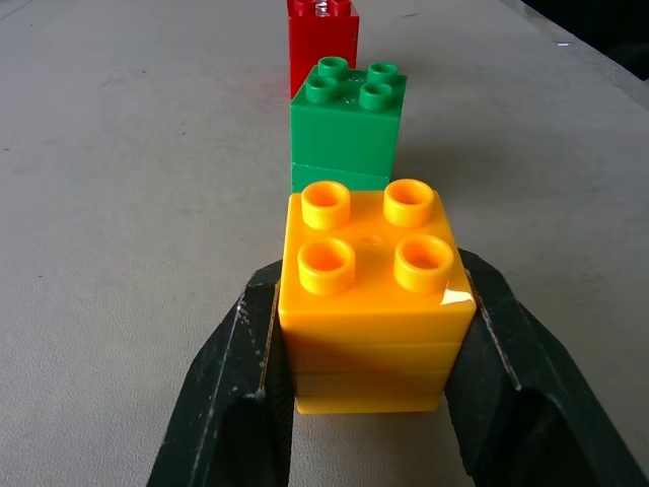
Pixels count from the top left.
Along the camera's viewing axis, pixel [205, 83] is 20.7 centimetres out.
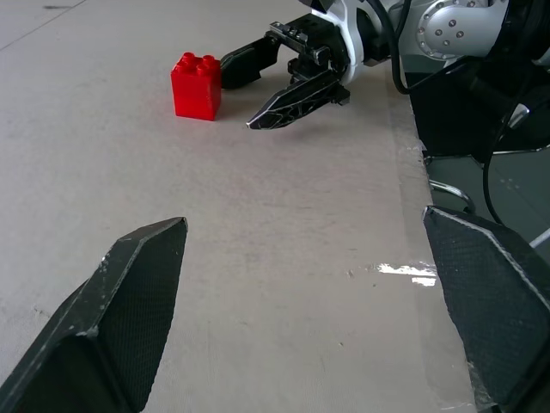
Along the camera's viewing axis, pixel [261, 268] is 19.4 centimetres out.
